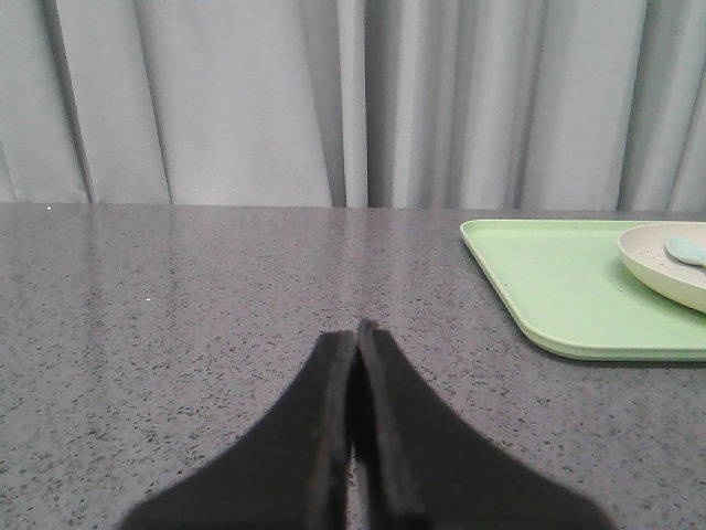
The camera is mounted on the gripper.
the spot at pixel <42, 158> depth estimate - 0.636 m.
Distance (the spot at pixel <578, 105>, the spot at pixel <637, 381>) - 0.422 m.
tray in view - Y.
